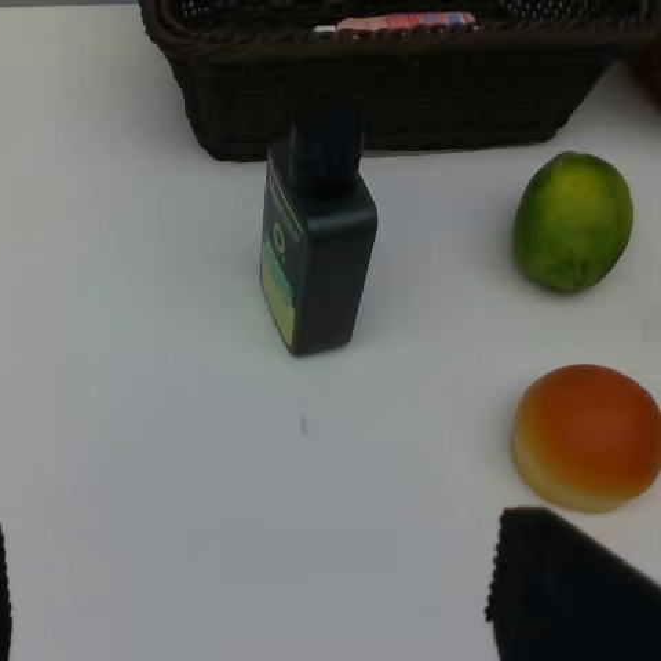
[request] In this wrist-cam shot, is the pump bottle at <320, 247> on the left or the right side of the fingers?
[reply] right
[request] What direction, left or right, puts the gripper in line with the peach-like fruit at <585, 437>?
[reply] right
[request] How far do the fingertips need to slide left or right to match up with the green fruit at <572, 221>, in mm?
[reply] 173mm right
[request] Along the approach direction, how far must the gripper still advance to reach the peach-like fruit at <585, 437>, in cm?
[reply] about 20.5cm
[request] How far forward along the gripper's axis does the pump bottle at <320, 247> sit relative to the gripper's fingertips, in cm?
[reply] about 24.0cm
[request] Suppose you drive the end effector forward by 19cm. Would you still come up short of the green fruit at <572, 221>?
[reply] yes
